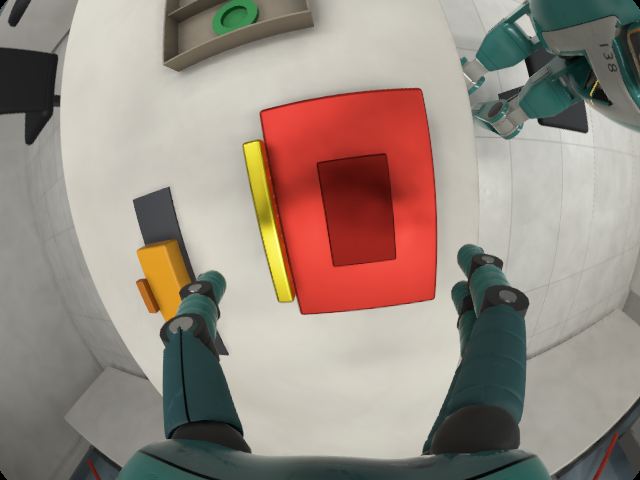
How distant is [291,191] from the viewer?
195 mm

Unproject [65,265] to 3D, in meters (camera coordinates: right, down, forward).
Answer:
(-2.784, 0.279, 1.513)

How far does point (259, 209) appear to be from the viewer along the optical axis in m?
0.185

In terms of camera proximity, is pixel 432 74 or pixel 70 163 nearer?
pixel 432 74

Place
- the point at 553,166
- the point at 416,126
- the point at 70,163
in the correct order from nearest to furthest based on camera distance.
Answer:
1. the point at 416,126
2. the point at 70,163
3. the point at 553,166

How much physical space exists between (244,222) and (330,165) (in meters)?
0.141

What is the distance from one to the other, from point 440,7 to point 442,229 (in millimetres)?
290

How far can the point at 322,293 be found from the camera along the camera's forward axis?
223 mm

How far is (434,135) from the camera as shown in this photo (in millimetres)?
223

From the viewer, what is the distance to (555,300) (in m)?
1.182

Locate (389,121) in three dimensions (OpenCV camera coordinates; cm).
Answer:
(5.6, -9.5, 16.9)

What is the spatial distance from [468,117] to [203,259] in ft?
1.238

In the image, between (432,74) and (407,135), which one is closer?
(407,135)

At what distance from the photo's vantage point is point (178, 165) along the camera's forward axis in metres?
0.256

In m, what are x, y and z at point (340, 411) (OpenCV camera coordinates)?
(0.040, 0.335, 0.380)

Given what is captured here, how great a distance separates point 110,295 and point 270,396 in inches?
15.22

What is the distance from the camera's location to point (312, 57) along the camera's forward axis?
0.206 meters

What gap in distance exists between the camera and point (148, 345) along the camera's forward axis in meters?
0.378

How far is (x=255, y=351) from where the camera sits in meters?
0.340

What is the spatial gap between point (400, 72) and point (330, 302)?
25.6 centimetres

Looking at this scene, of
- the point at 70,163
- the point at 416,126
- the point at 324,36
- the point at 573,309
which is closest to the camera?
the point at 416,126

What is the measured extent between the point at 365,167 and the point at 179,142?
0.766 ft

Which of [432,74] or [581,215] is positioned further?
[581,215]
